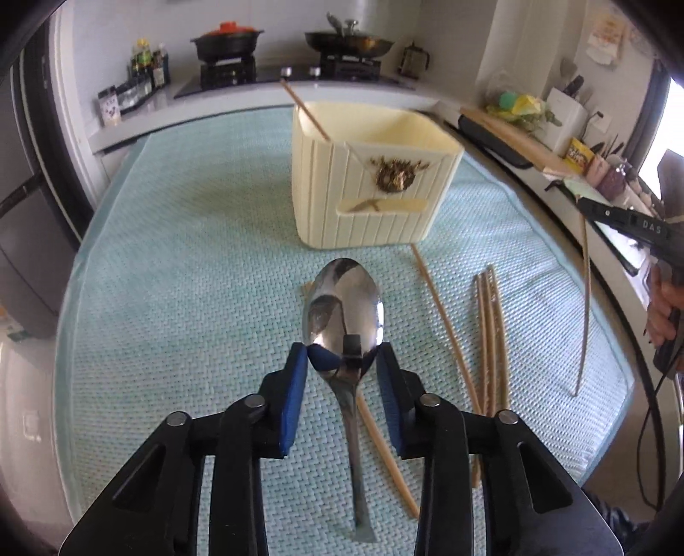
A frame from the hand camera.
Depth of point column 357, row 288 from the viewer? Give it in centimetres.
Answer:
12.8
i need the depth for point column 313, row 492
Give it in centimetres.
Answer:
14.8
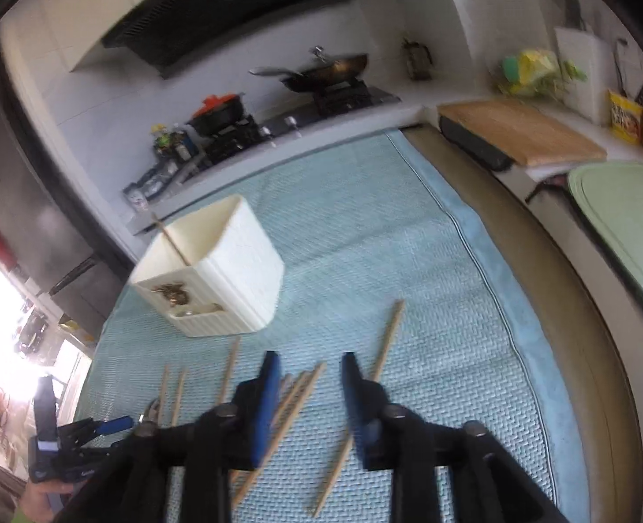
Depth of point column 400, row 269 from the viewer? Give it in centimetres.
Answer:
31.8
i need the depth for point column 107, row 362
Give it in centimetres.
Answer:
38.8
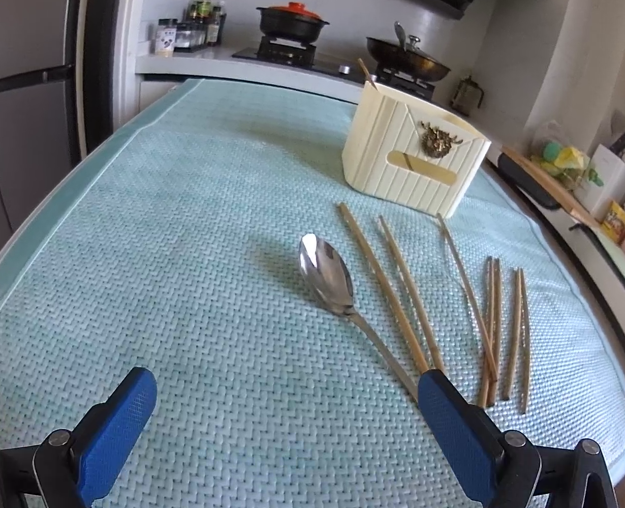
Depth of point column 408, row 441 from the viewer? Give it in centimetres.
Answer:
16.0
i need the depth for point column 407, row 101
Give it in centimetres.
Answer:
41.2
